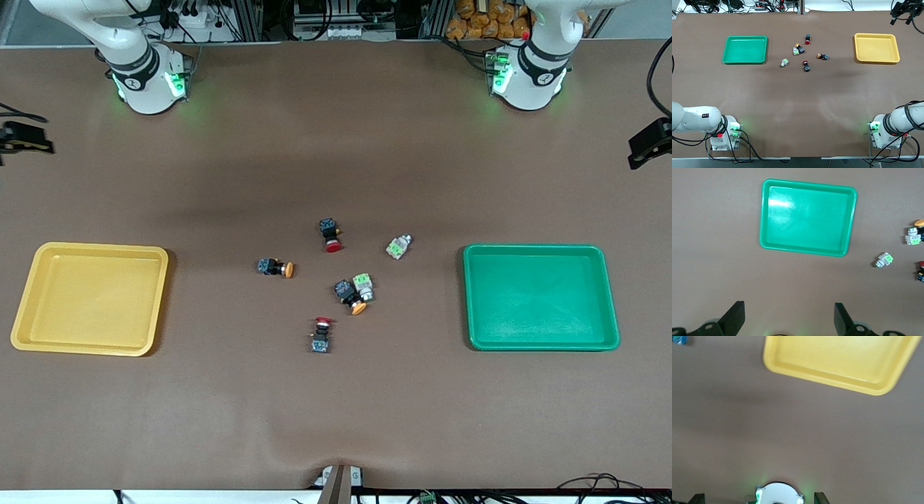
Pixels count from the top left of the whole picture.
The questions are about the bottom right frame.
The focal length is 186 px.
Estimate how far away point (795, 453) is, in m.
0.627
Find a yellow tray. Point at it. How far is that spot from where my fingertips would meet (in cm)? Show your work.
Where the fingertips would meet: at (760, 496), depth ≈ 16.4 cm
Yellow tray: at (843, 346), depth ≈ 45.2 cm
Forward = object depth − fingertip depth = 45.2 − 16.4 = 28.8 cm
Right of the fingertips ≈ 18.6 cm
Down from the fingertips ≈ -26.1 cm
Total distance = √(forward² + right² + down²) = √(28.8² + 18.6² + (-26.1)²) = 43.1 cm
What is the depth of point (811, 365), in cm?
48.6
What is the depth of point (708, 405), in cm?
59.2
